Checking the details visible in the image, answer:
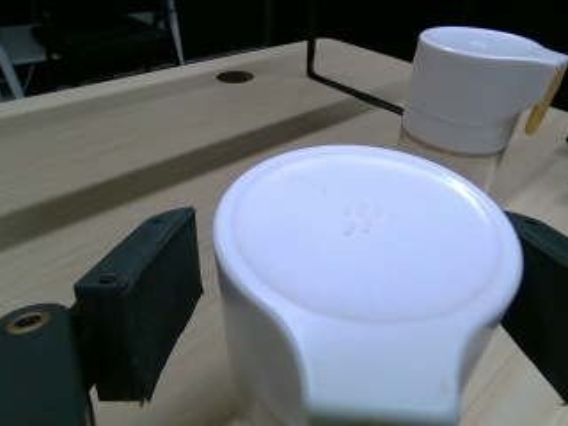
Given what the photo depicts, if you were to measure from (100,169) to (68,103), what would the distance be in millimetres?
144

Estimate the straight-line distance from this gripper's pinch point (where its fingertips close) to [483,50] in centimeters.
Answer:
13.7

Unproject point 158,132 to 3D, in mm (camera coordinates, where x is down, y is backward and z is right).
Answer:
(-69, -334, -106)

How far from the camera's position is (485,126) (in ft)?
0.63

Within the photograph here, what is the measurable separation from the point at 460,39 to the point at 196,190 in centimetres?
18.3

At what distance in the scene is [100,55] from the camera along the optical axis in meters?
1.43

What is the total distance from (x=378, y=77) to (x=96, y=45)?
1312 mm

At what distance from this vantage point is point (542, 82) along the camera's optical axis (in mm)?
177

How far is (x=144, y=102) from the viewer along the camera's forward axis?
38.7 centimetres

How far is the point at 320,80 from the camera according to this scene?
467 millimetres

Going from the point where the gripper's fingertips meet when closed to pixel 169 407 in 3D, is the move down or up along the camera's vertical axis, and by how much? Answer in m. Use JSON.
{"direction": "down", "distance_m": 0.069}

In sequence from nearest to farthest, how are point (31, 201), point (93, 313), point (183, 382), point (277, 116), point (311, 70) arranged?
point (93, 313)
point (183, 382)
point (31, 201)
point (277, 116)
point (311, 70)

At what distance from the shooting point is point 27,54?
5.867 feet

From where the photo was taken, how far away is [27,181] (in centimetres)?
26.6

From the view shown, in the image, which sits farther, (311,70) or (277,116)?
(311,70)

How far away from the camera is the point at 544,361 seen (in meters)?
0.07

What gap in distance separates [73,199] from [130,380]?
212 mm

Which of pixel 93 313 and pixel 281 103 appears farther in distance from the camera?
pixel 281 103

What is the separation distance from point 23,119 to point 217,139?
0.17m

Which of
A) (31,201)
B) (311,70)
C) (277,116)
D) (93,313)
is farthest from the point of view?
(311,70)

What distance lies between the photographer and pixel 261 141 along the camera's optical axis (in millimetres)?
326

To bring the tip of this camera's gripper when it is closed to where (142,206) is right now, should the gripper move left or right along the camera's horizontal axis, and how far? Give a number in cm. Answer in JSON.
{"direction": "left", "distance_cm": 10.5}

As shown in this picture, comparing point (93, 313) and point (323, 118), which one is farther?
point (323, 118)

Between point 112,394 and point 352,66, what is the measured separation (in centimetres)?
51.2

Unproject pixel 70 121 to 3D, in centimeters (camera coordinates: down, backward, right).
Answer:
(-8.0, -34.6, -18.7)

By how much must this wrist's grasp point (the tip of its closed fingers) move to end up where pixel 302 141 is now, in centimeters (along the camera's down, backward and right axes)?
(-6.8, -21.8, 0.0)

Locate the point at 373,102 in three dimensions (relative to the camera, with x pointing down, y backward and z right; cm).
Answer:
(-12.2, -41.6, 9.9)
